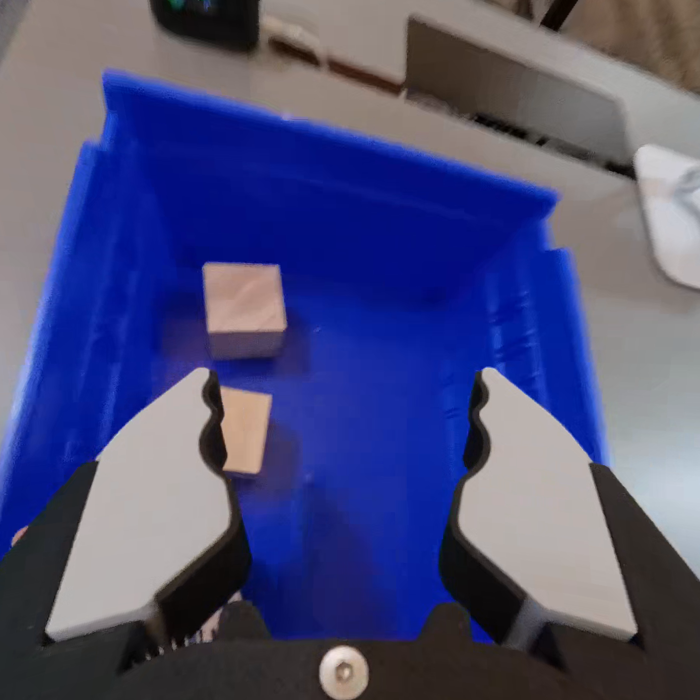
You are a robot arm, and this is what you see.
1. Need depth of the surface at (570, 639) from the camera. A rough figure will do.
~5 centimeters
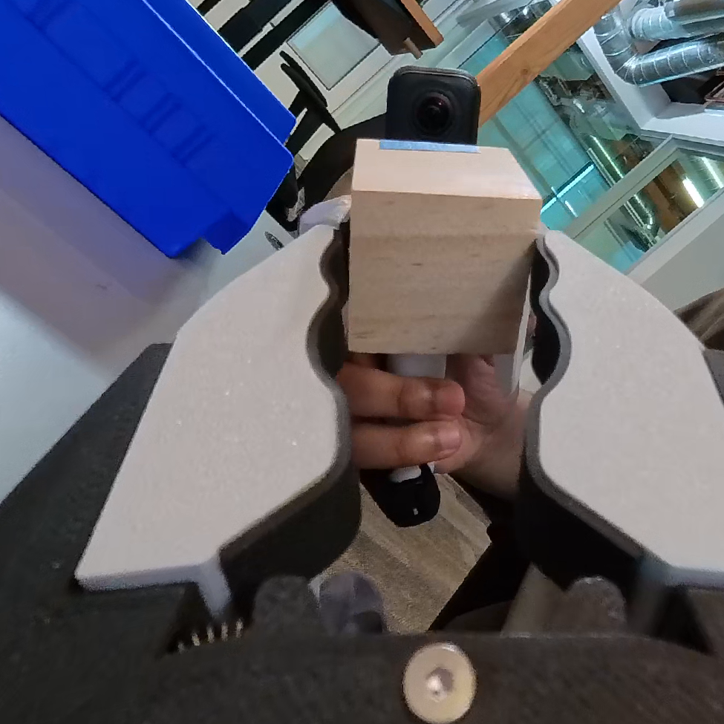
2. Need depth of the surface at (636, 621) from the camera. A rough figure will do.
~7 centimeters
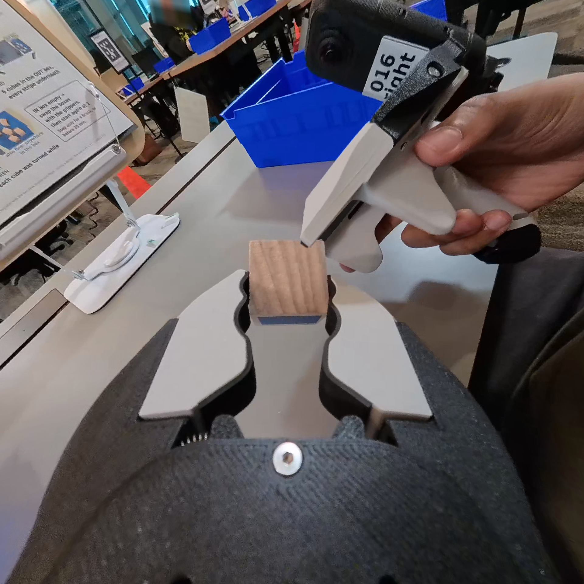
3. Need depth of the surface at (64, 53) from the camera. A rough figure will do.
~33 centimeters
